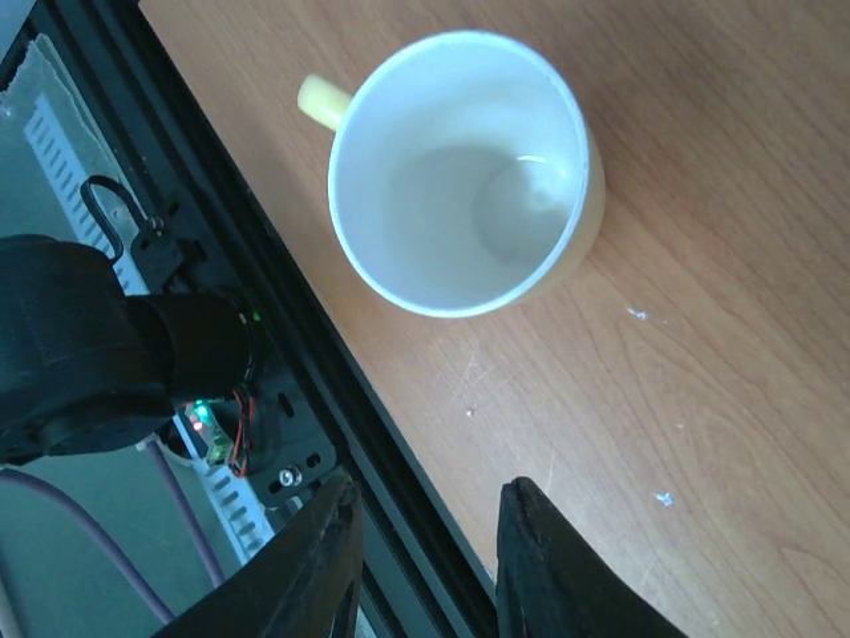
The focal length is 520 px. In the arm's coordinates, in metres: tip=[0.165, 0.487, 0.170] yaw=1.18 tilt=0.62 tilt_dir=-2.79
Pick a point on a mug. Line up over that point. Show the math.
Mug: at (468, 178)
Where the gripper would land: (583, 373)
Gap right in the picture: about -0.045 m
Gap up in the picture: about 0.086 m
Picture right, in the arm's axes = (cos(yaw), sin(yaw)) = (cos(1.18), sin(1.18)) = (0.381, 0.925)
Picture up, in the arm's axes = (-sin(yaw), cos(yaw)) = (-0.925, 0.381)
Move = gap right * picture right + gap up * picture up = -0.045 * (0.381, 0.925) + 0.086 * (-0.925, 0.381) = (-0.097, -0.009) m
Goal = tip + move = (0.165, 0.487) + (-0.097, -0.009) = (0.068, 0.478) m
Length of the move = sqrt((-0.097)^2 + (-0.009)^2) = 0.097 m
Lined up before the move (within 0.02 m)? 0.097 >= 0.02, so no
